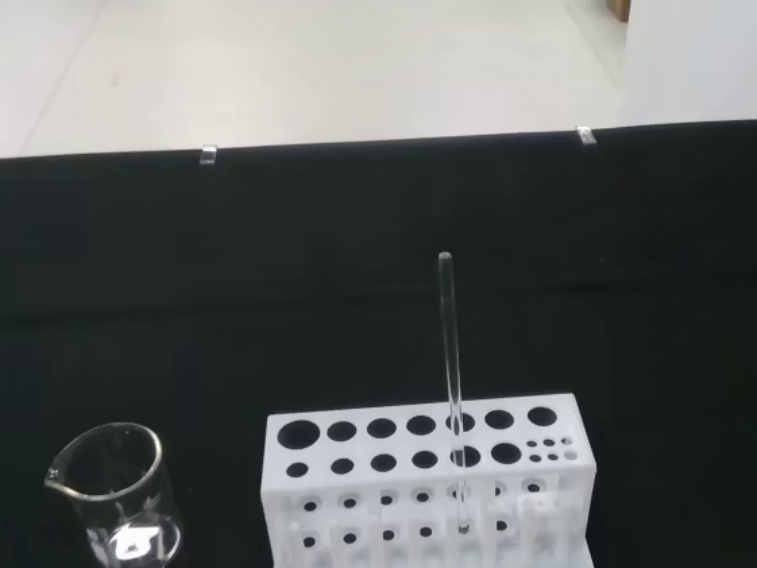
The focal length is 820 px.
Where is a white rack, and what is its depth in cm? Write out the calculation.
Pixel: (358, 482)
Endpoints: (264, 512), (592, 482)
Size in pixels = sqrt((592 - 264)^2 + (512 - 482)^2) = 329 px
Real size: about 22.6 cm
Distance = focal length * real size / size in pixels = 820 * 22.6 / 329 = 56.3 cm
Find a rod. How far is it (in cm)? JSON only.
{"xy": [445, 259], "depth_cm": 47.7}
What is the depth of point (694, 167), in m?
1.057
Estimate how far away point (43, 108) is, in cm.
278.8
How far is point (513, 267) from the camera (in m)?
0.892
